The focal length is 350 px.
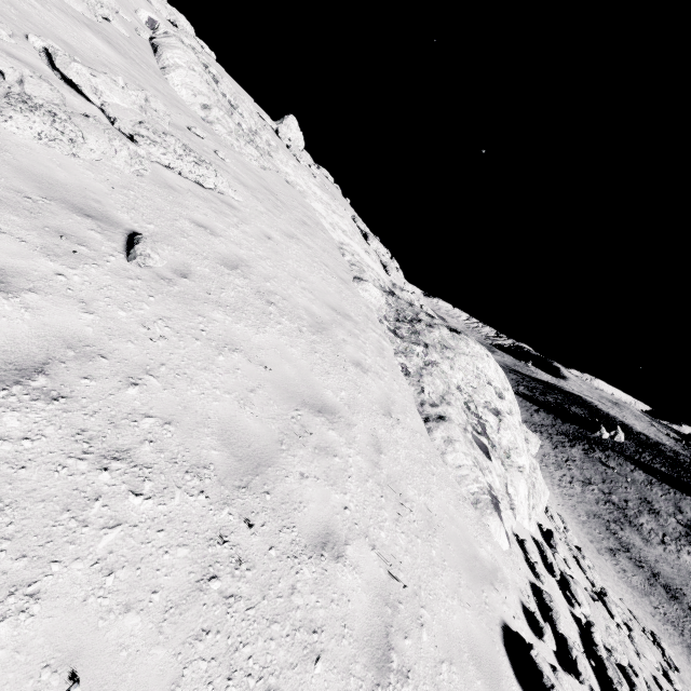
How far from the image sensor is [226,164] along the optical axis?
1076 cm

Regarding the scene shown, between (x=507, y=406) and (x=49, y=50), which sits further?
(x=507, y=406)

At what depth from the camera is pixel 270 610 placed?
2.93 meters

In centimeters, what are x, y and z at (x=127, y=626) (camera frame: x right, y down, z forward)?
(-143, 185, 227)

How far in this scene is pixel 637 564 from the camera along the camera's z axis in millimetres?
32312

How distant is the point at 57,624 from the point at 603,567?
34722 millimetres

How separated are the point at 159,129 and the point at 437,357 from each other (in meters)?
9.67

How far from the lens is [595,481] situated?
47719mm

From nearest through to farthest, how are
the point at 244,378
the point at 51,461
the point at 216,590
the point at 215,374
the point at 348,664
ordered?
the point at 51,461 < the point at 216,590 < the point at 348,664 < the point at 215,374 < the point at 244,378

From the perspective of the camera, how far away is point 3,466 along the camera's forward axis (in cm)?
238

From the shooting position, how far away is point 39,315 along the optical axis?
330cm

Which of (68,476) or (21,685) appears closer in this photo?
(21,685)

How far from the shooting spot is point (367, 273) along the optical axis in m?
14.0

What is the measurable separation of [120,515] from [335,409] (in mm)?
3443

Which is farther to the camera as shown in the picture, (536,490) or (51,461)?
(536,490)

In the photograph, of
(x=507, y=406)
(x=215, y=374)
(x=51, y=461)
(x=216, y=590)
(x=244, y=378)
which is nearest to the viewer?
(x=51, y=461)

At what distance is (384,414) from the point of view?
279 inches

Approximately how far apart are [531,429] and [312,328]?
60.3 m

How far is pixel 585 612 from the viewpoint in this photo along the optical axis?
9.54 m

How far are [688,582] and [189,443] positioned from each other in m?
51.2

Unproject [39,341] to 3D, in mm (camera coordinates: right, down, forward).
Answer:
(-2777, -34, 3135)

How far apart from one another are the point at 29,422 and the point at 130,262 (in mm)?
2624

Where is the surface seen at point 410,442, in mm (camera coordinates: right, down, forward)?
(1361, 2014, 7199)
